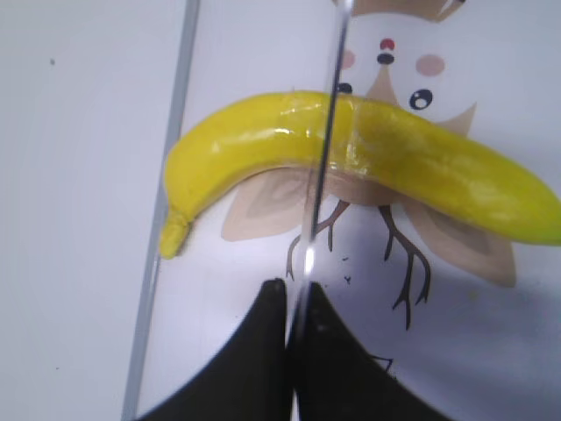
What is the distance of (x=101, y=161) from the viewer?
202mm

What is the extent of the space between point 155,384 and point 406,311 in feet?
0.385

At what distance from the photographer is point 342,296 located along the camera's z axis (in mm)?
185

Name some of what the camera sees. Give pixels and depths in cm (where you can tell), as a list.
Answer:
- blade (320, 175)
- banana (264, 145): 17.5 cm

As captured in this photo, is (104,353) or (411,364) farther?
(104,353)

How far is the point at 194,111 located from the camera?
7.98 inches

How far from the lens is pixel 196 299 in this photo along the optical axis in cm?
19.3

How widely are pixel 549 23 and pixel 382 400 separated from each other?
183 mm

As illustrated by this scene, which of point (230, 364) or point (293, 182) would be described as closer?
point (230, 364)

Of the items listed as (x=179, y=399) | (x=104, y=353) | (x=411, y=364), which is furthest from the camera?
(x=104, y=353)

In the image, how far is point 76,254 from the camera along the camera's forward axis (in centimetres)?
20.4

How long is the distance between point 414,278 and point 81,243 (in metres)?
0.152

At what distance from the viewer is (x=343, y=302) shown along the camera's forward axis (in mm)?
185

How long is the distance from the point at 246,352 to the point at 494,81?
0.161 m

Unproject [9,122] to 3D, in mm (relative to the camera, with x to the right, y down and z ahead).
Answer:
(-132, -36, 210)

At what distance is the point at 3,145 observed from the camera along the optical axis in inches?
8.26

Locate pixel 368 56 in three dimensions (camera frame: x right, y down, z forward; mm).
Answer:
(38, -63, 193)

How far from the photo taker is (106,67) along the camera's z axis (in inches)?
8.10
